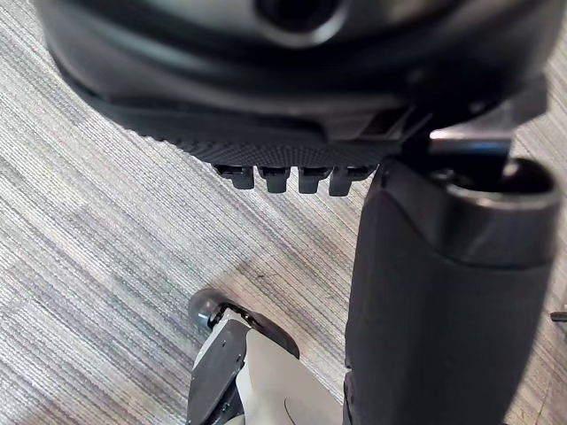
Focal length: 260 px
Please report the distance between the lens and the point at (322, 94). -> 4.4 centimeters
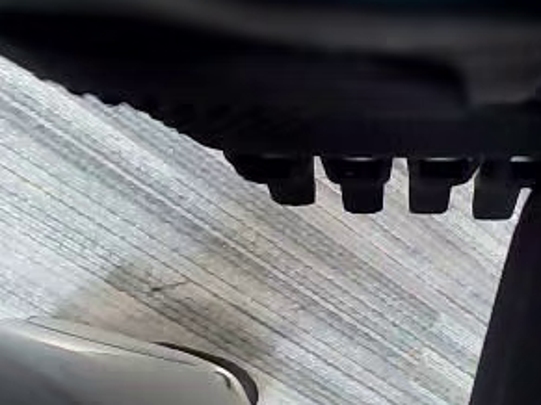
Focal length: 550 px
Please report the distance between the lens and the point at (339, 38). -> 5.1 centimeters
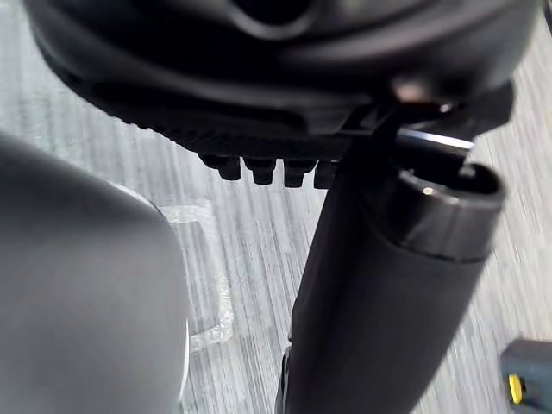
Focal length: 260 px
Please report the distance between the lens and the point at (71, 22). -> 6.9 centimeters
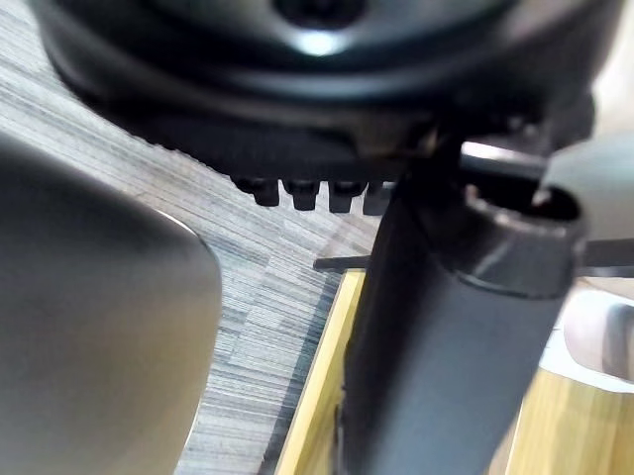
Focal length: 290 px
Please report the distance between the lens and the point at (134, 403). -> 11.9 centimeters
